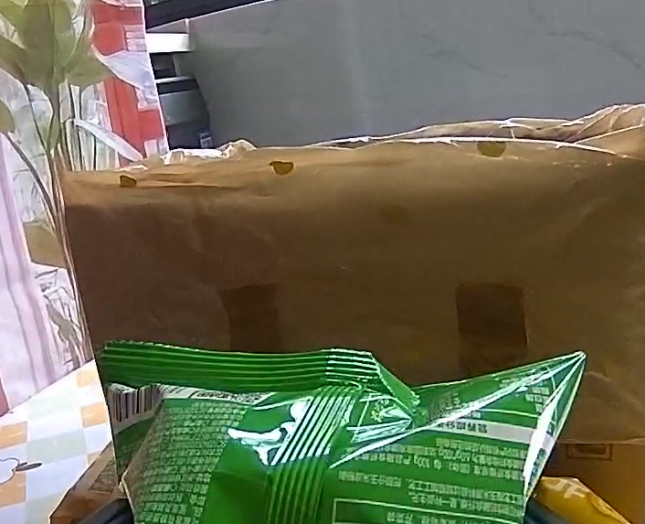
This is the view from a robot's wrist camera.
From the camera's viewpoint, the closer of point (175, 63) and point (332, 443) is point (332, 443).
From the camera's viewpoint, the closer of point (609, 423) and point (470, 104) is point (609, 423).
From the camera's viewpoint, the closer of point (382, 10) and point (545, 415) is point (545, 415).
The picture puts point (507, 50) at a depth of 1.41 metres.
